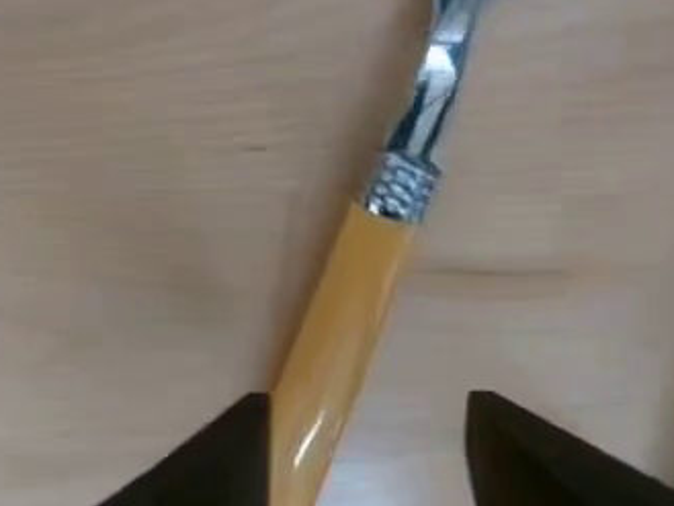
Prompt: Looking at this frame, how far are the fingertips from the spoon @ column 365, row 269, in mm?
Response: 27 millimetres

